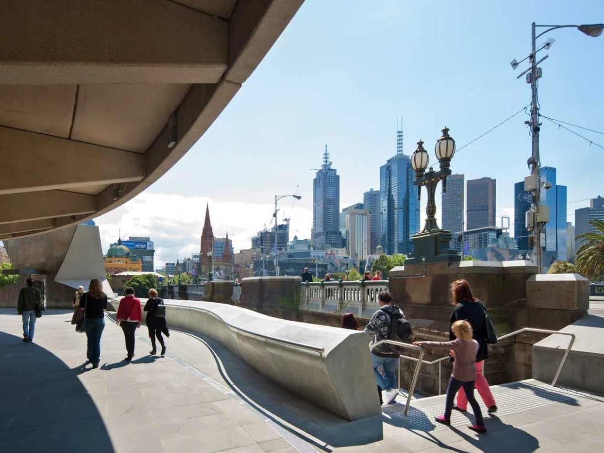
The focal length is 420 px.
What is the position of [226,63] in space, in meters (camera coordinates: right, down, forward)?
(-0.85, -1.83, 4.73)

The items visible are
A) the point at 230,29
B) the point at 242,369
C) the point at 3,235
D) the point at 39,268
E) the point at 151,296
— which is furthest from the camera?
the point at 39,268

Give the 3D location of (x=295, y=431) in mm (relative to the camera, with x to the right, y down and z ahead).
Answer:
(-72, 2220, 4586)

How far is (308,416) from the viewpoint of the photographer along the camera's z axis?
5071 millimetres

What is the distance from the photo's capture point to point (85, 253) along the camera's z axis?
27359 millimetres

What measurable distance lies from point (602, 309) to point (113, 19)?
15.5m

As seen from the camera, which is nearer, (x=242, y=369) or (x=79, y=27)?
(x=79, y=27)

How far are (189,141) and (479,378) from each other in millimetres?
5336

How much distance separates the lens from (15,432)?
4.46 metres

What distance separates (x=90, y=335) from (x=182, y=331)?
6.32m

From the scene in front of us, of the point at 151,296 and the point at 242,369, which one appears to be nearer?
the point at 242,369

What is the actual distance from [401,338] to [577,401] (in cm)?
235

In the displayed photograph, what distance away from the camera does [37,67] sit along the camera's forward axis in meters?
3.72

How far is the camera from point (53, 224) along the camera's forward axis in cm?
1636

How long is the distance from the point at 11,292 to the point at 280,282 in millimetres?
20483

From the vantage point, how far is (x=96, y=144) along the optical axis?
8262 mm

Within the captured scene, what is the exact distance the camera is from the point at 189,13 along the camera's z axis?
14.9ft

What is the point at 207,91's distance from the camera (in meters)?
5.50

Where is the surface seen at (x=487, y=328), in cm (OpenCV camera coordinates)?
(233, 128, 546)

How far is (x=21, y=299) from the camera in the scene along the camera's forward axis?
11.1 m

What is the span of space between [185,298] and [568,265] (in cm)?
3020

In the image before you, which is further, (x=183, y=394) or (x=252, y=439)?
(x=183, y=394)

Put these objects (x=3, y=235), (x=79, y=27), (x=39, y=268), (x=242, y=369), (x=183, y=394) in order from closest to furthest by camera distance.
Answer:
1. (x=79, y=27)
2. (x=183, y=394)
3. (x=242, y=369)
4. (x=3, y=235)
5. (x=39, y=268)
